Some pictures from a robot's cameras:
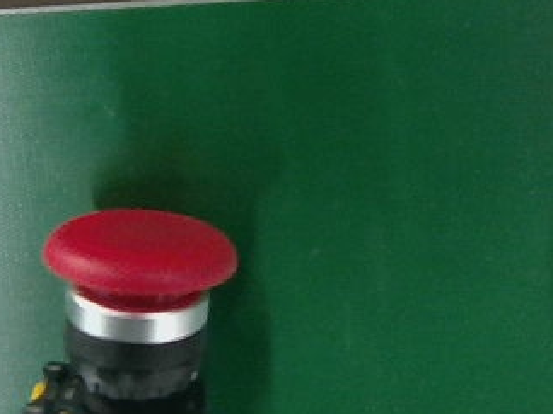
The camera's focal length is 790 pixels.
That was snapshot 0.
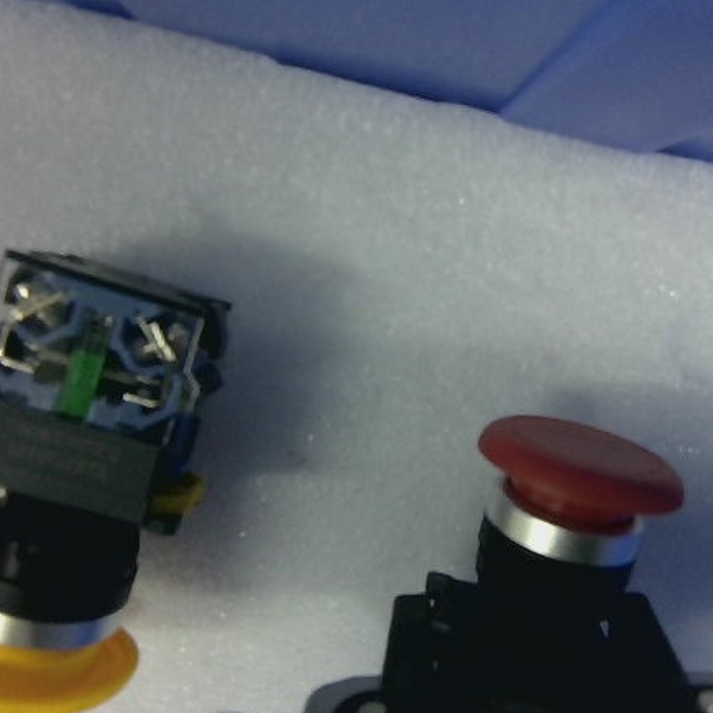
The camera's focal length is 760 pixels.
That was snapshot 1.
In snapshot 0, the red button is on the left.
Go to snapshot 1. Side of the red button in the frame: right.
